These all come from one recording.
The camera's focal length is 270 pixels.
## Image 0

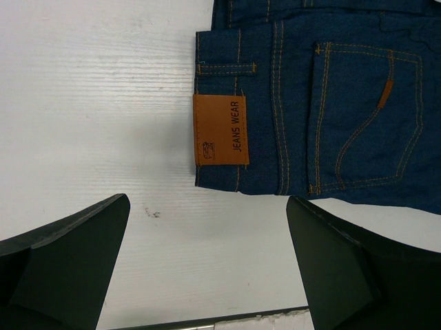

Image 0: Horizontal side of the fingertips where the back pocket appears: right
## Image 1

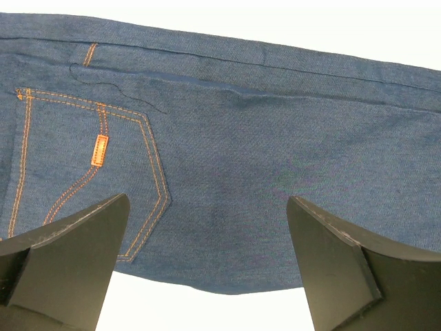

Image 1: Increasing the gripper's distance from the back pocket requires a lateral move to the right.
